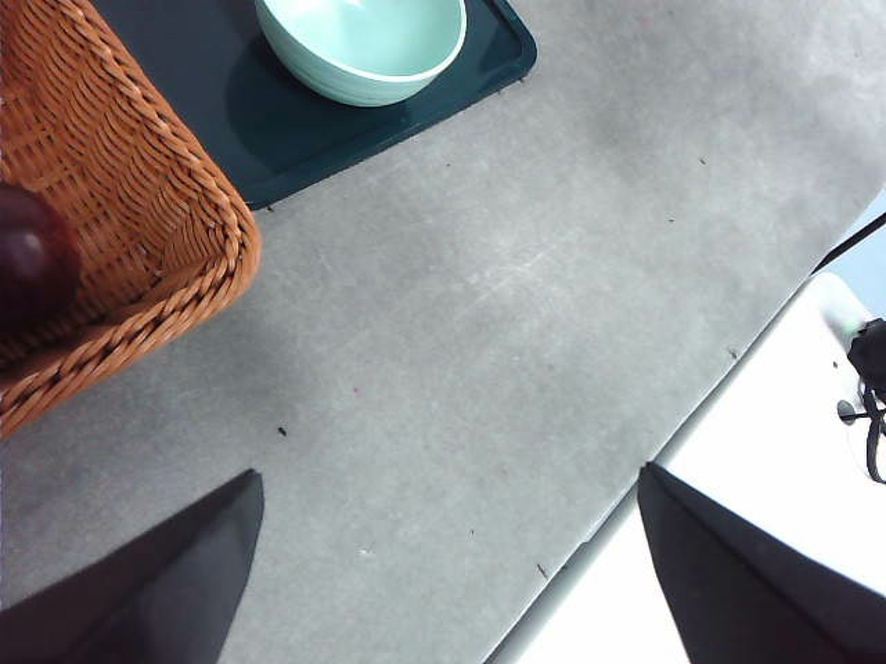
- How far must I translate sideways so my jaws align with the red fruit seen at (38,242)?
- 16.1 centimeters left.
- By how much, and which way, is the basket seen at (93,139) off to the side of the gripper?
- 16.6 centimeters left, more or less.
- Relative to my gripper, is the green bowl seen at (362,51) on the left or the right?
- From what I can see, left.
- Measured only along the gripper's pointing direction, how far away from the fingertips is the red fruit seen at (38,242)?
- Still 13.5 centimeters.
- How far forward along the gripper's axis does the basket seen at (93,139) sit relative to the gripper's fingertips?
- 19.8 centimeters ahead.
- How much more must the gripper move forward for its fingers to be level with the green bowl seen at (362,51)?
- Roughly 32.7 centimeters.
